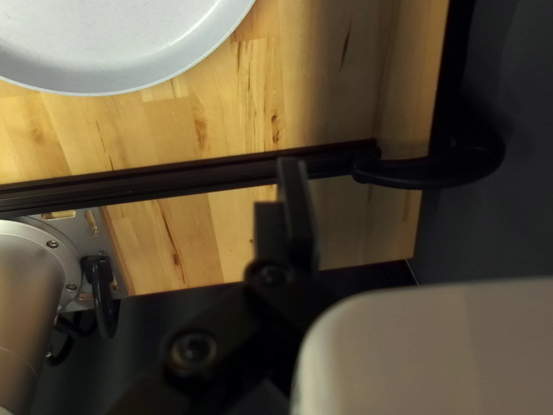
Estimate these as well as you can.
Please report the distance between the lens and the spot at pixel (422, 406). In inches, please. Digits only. 2.6
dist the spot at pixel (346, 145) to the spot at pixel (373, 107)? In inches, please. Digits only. 1.5
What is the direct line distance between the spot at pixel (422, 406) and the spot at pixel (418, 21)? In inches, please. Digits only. 13.4
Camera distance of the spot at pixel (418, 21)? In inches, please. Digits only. 14.0
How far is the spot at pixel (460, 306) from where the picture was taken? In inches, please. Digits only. 3.1
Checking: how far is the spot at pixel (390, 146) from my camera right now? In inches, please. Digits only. 16.7
